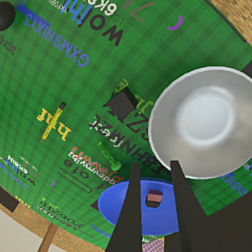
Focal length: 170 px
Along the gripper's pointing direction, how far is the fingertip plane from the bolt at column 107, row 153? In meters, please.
0.076 meters ahead.

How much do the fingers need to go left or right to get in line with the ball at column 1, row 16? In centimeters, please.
17.8 centimeters to the left, roughly.

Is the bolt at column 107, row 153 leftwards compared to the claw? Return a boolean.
True

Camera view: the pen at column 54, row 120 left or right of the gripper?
Going by the photo, left.

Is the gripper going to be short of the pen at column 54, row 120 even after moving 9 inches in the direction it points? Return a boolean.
False

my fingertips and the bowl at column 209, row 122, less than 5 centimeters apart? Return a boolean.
False

